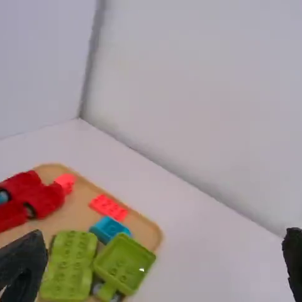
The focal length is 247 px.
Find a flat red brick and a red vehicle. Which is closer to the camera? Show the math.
Flat red brick: pixel (107, 206), depth: about 43.2 cm
Red vehicle: pixel (28, 192), depth: about 37.7 cm
Depths: 37.7 < 43.2
Answer: red vehicle
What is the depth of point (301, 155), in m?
0.49
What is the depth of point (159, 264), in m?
0.38
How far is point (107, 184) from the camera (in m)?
0.50
